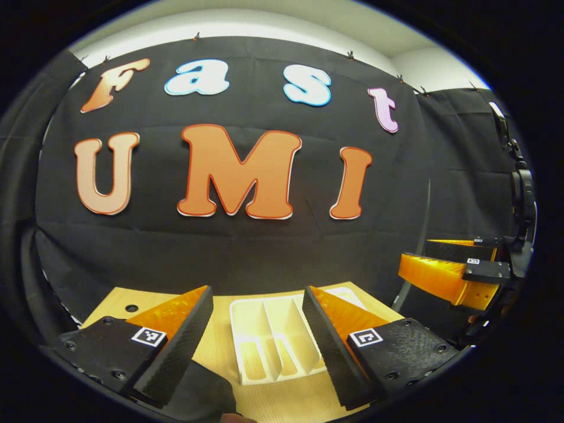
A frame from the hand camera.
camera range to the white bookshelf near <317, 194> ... white bookshelf not found
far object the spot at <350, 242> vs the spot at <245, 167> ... the spot at <350, 242>
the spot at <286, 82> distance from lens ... 21.8 inches
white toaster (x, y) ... can't see any white toaster
